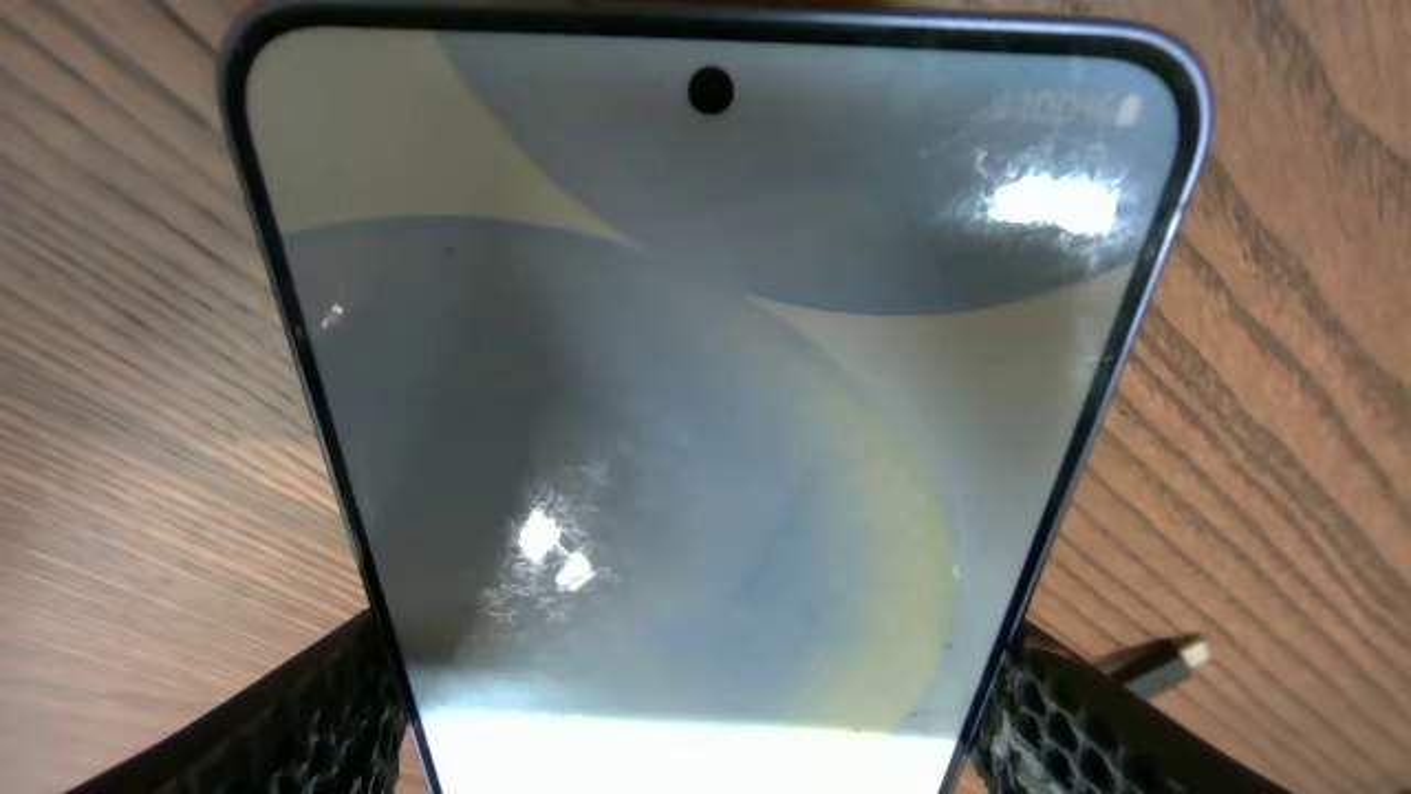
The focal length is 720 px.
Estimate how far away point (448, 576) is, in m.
0.08
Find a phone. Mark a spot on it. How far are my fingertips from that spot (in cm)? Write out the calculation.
Where the fingertips would meet: pixel (699, 651), depth ≈ 9.5 cm
Phone: pixel (717, 261), depth ≈ 6.1 cm
Ahead = object depth - fingertip depth = 6.1 - 9.5 = -3.4 cm
Right of the fingertips ≈ 0.2 cm
Down from the fingertips ≈ -4.5 cm
Total distance = sqrt(ahead^2 + right^2 + down^2) = sqrt((-3.4)^2 + 0.2^2 + (-4.5)^2) = 5.6 cm
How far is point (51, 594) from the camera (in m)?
0.16
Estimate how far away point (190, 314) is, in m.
0.11
